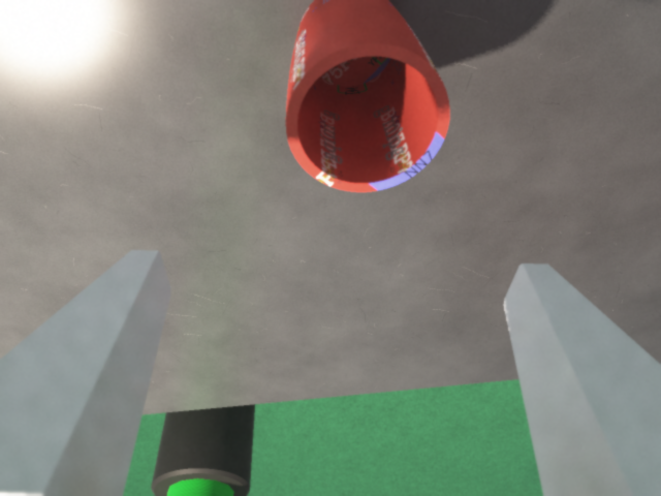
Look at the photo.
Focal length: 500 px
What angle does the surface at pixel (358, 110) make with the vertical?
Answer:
approx. 5°
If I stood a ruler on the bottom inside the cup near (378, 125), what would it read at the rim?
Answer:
approx. 67 mm
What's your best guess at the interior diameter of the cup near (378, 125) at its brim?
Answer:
approx. 44 mm
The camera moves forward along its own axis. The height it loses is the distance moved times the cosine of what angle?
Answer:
approx. 43°
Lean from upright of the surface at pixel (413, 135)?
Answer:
approx. 2°
